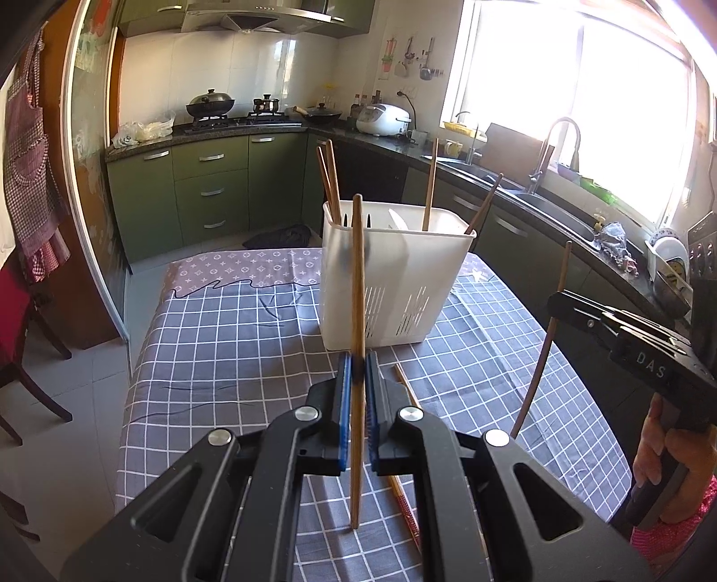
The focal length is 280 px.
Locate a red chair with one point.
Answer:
(13, 313)

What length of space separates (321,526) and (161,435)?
0.172 meters

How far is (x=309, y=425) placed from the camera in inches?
2.96

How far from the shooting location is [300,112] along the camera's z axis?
153.2 centimetres

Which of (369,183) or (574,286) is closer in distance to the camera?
(574,286)

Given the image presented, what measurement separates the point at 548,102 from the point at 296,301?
5.233ft

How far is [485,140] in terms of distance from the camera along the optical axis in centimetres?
125.3

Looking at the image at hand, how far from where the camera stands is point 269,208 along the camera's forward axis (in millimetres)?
1784

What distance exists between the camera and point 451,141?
1.286 metres

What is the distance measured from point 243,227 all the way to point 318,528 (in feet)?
6.110

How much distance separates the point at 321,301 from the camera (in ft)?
1.004

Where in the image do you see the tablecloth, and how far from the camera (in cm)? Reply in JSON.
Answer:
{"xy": [224, 349], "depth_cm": 29.4}

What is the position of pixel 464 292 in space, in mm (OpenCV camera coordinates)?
(188, -2, 455)

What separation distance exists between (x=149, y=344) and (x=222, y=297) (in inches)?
5.04

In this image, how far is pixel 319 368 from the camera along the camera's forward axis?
0.977ft

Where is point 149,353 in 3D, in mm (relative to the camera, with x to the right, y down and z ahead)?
(-253, 74, 263)

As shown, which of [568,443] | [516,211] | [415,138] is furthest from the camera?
[415,138]

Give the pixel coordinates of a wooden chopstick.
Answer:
(357, 277)

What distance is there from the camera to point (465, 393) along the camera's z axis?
0.962 ft

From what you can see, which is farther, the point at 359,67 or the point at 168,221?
the point at 359,67

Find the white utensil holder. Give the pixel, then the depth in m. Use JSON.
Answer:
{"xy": [394, 286], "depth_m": 0.269}
